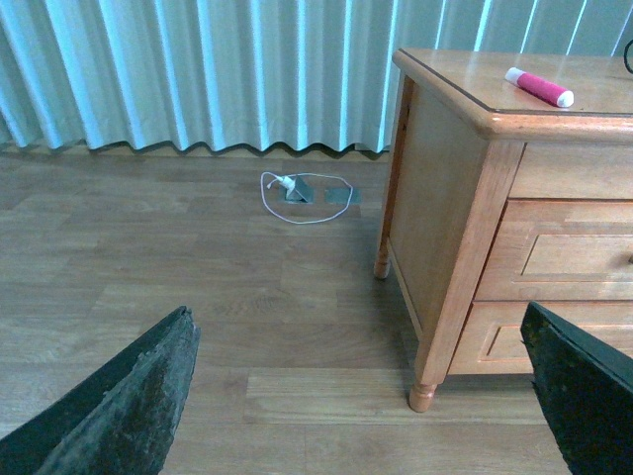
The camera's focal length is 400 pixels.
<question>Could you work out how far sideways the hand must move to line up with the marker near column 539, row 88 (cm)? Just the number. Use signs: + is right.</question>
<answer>+22.5</answer>
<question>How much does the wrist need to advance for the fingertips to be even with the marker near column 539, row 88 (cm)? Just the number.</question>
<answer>35.6</answer>
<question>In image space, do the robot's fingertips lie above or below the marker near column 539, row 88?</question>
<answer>below</answer>
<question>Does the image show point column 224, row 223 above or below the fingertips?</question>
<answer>above</answer>
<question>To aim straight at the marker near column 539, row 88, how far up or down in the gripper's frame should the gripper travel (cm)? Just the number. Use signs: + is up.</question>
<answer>+0.2</answer>
